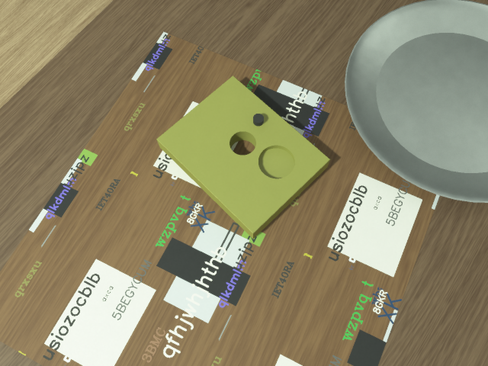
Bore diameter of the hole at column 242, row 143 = 2.9 cm
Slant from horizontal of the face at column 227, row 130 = 0°
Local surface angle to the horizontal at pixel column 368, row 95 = 17°
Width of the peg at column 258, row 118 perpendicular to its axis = 1.2 cm
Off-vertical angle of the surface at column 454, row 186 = 70°
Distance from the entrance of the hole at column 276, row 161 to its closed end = 0.7 cm
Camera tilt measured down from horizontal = 68°
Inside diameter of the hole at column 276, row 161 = 3.9 cm
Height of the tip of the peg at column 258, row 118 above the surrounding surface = 0.7 cm
